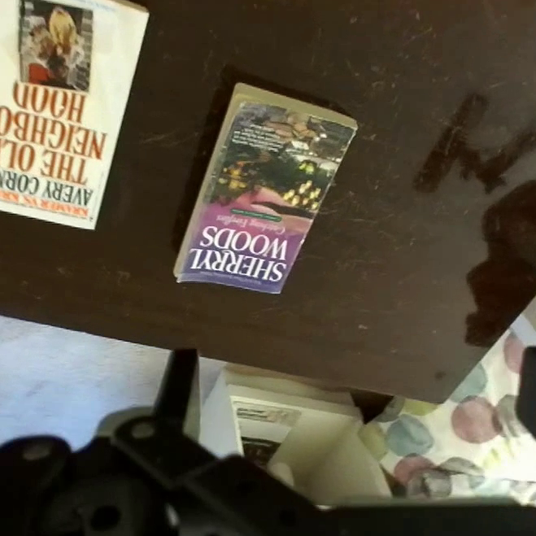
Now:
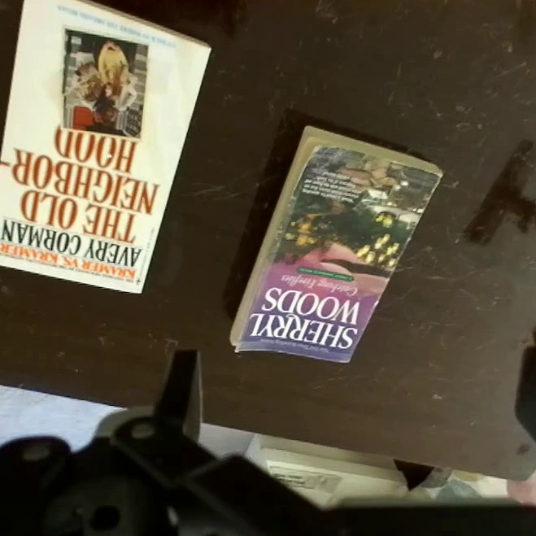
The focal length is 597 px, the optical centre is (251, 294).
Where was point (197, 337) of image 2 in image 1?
[147, 270]
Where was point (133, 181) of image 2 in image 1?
[84, 130]
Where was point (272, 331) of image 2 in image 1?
[210, 264]
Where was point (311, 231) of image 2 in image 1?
[241, 176]
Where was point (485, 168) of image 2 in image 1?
[398, 123]
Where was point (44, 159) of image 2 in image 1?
[4, 109]
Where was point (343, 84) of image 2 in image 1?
[270, 46]
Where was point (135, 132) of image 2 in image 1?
[84, 87]
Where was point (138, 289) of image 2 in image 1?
[91, 225]
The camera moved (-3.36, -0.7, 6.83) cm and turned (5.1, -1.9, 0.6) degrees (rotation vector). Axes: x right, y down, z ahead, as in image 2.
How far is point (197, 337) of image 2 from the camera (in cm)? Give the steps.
Same point in image 1: (147, 270)
Lens distortion: small
Corrected for the turn = (147, 270) rotated by (-5.1, 1.9, -0.6) degrees = (167, 324)
Shift in x = 167 - 197 = -30 px
Pixels from centre = 167 - 251 = -84 px
Depth = (focal length * move right - pixels from centre * move ahead) / shift = (597 * (-3.36) - (-84) * 6.83) / (-30) = (-2005.92 - (-573.72)) / (-30) = -1432.2 / (-30) = 47.7 cm
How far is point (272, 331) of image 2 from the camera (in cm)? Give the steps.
Same point in image 1: (210, 264)
Lens distortion: small
Corrected for the turn = (210, 264) rotated by (-5.1, 1.9, -0.6) degrees = (230, 318)
Shift in x = 230 - 272 = -42 px
Pixels from centre = 230 - 251 = -21 px
Depth = (focal length * move right - pixels from centre * move ahead) / shift = (597 * (-3.36) - (-21) * 6.83) / (-42) = (-2005.92 - (-143.43)) / (-42) = -1862.49 / (-42) = 44.3 cm
